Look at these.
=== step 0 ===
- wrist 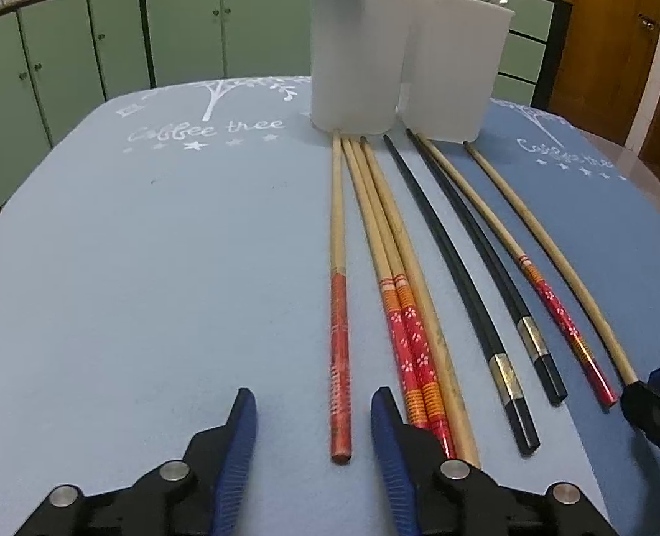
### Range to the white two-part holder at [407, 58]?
About 24.7 centimetres

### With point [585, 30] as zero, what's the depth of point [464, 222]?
About -140.8 centimetres

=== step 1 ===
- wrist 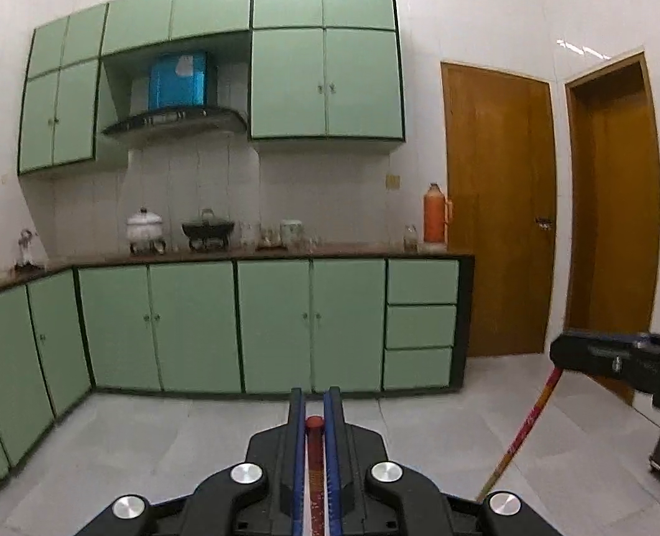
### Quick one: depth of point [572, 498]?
About 101.6 centimetres

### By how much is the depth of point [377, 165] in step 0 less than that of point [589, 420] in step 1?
129.3 centimetres

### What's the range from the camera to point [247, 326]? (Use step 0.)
About 14.7 centimetres

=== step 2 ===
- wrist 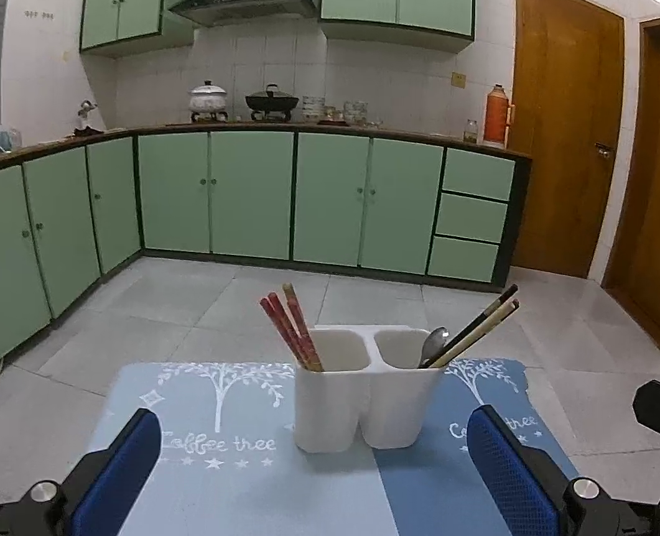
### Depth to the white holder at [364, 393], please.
About 35.0 centimetres

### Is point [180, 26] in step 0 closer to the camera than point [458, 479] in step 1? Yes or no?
No

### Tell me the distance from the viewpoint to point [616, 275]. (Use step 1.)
About 200.1 centimetres

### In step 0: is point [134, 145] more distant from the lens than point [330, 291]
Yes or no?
Yes

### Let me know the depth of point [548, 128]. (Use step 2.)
About 209.3 centimetres

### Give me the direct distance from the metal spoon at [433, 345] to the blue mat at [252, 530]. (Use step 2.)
About 25.8 centimetres

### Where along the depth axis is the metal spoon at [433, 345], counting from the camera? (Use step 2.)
About 38.2 centimetres

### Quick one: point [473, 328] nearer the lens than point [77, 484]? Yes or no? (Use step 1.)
No

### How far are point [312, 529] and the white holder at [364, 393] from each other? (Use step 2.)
About 14.1 centimetres

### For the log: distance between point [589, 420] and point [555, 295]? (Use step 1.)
About 114.6 centimetres

